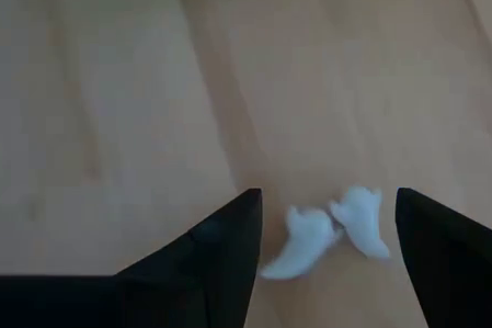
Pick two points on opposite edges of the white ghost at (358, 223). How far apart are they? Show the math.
Real span ≈ 2.7 cm
Edges: (354, 186), (362, 253)
Span in pixels = sqrt((362 - 354)^2 + (253 - 186)^2) = 67 px
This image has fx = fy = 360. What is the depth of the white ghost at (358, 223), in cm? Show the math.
Distance = focal length * real span / span in pixels = 360 * 2.7 / 67 = 14.5 cm
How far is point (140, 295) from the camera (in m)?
0.039
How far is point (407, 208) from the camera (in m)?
0.096
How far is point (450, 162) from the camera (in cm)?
15.9
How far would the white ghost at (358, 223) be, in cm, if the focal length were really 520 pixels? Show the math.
Distance = focal length * real span / span in pixels = 520 * 2.7 / 67 = 21.0 cm
